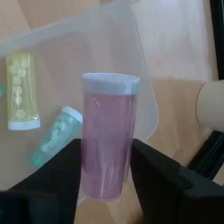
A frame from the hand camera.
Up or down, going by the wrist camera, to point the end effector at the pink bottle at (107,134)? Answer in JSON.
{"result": "up"}

